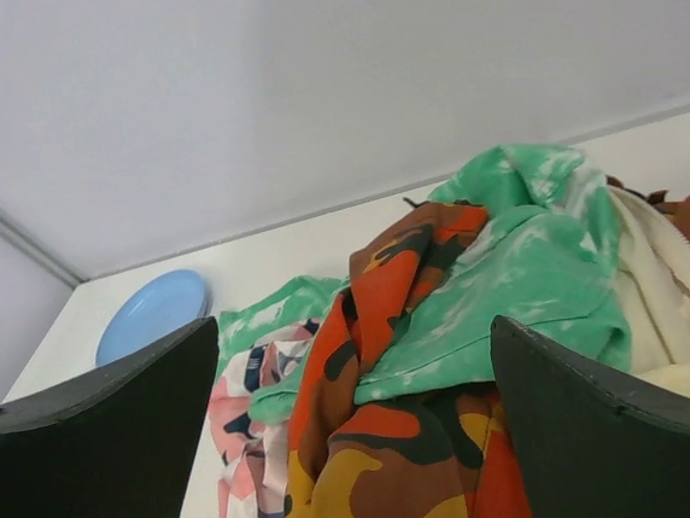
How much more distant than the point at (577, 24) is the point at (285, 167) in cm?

Something like 20 centimetres.

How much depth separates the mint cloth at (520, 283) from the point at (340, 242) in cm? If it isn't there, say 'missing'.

40 centimetres, approximately.

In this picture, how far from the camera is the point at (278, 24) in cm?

Estimated at 56 centimetres.

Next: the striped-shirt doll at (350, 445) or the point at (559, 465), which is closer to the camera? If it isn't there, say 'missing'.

missing

